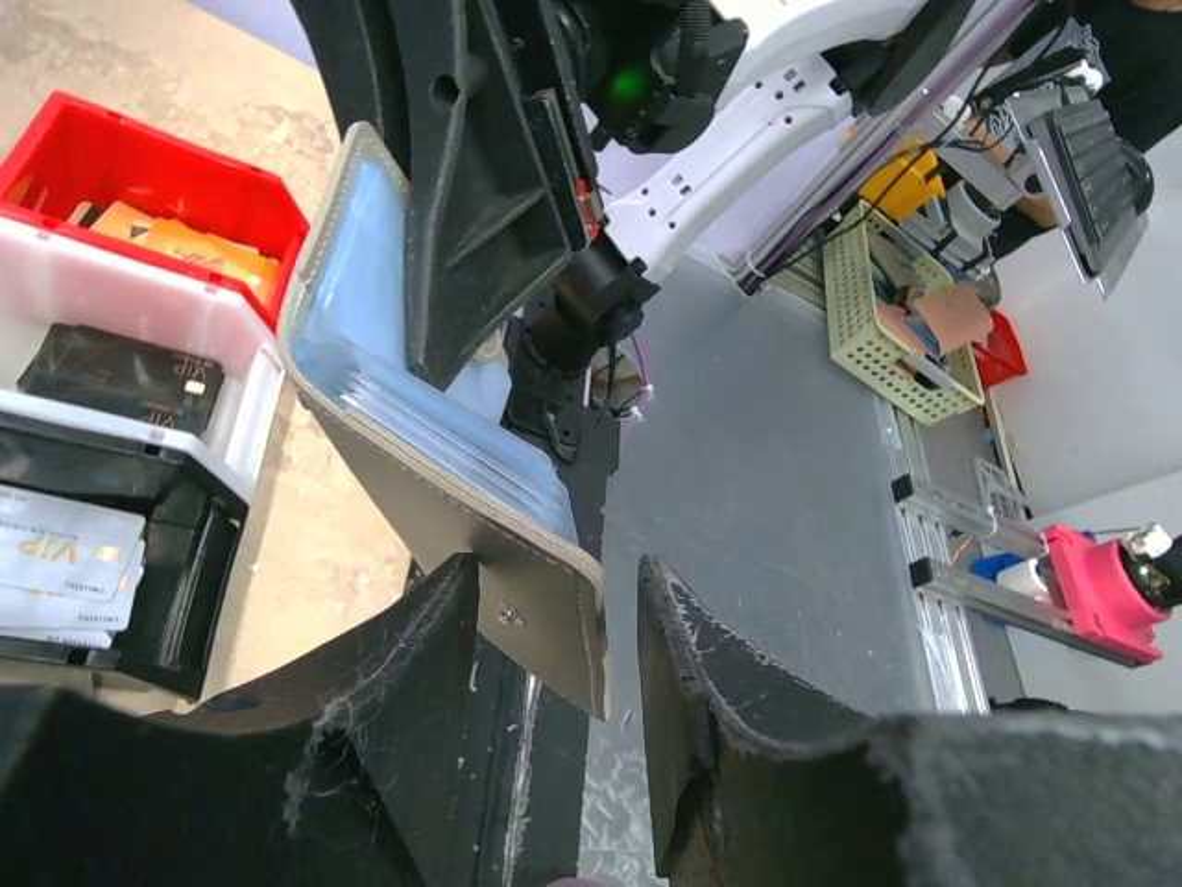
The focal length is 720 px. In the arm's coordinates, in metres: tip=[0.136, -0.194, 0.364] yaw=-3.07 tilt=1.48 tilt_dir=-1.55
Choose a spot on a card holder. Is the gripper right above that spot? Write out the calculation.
Card holder: at (453, 481)
Where the gripper would land: (287, 825)
Error right in the image ~ -0.029 m (measured parallel to the ground, though from here the point appears right of the landing spot)
Error up in the image ~ 0.006 m
Image right, in the arm's axes = (cos(yaw), sin(yaw)) = (cos(-3.07), sin(-3.07)) = (-0.997, -0.072)
Image up, in the arm's axes = (-sin(yaw), cos(yaw)) = (0.072, -0.997)
Move = error right * image right + error up * image up = -0.029 * (-0.997, -0.072) + 0.006 * (0.072, -0.997) = (0.029, -0.004) m
New position = tip + move = (0.136, -0.194) + (0.029, -0.004) = (0.165, -0.198) m
Distance to move = sqrt(0.029**2 + (-0.004)**2) = 0.029 m
Lined up (within 0.02 m)? 0.029 >= 0.02, so no
